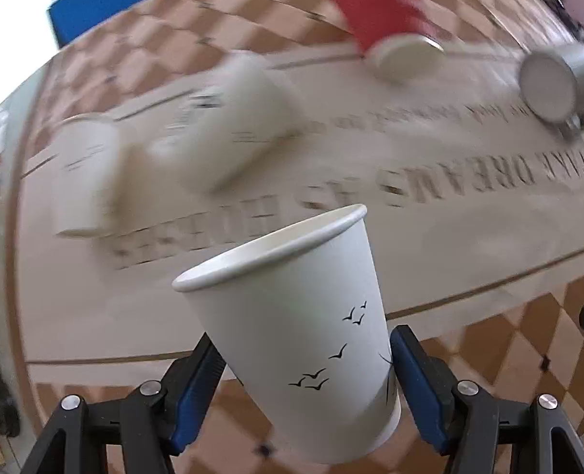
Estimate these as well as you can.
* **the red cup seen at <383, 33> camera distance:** 7.4 in.
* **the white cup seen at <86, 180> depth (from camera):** 7.7 in.
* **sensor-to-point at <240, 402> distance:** 7.9 in.
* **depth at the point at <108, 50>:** 11.9 in.
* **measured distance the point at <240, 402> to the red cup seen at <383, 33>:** 12.3 in.
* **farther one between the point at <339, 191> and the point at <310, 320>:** The point at <339, 191>.
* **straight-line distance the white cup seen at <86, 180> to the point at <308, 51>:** 9.4 in.
